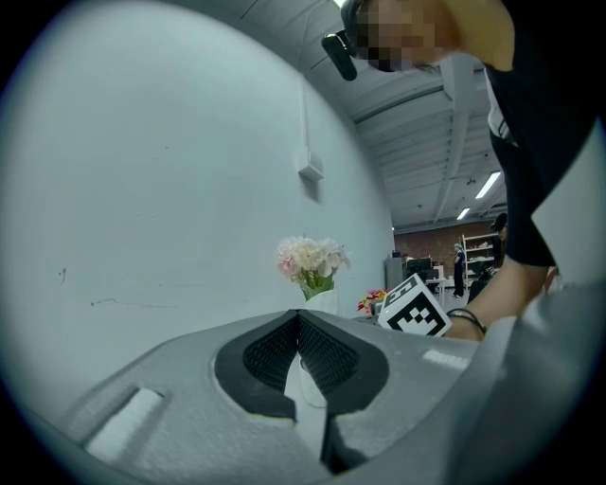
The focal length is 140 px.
[request] From the viewpoint of this shot, is the pink flowers at (311,258) under 100 millimeters away?
[reply] Nope
[request] Length of the straight line joining the pink flowers at (311,258) and the spot at (308,278)? No need to be exact. Tell me briefly.
[reply] Around 30 millimeters, point to point.
[request] At what distance from the camera does the spot at (331,127) appear? No need to be exact. Tell me briefly.
[reply] Close to 760 millimeters.
[request] Could you estimate how far the spot at (206,170) is from the camera? No need to be exact. Tell me briefly.
[reply] Roughly 236 millimeters.
[request] I'd like the distance from the camera to the spot at (256,162). No need to be exact. Tell me briefly.
[reply] Maybe 325 millimeters.
[request] How far into the scene is the spot at (308,278), counting from the camera? No need to be exact. Answer in a sentence.
[reply] It's roughly 190 millimeters from the lens.
